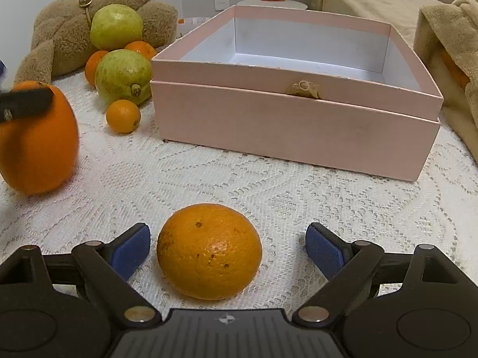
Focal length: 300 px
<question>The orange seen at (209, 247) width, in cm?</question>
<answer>The orange seen at (209, 247): about 4.5 cm.</answer>
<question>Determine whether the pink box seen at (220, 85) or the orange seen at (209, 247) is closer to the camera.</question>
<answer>The orange, it seems.</answer>
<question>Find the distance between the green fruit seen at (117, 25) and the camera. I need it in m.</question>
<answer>It's 0.283 m away.</answer>
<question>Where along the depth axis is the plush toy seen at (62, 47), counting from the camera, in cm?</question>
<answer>It's about 31.2 cm away.</answer>
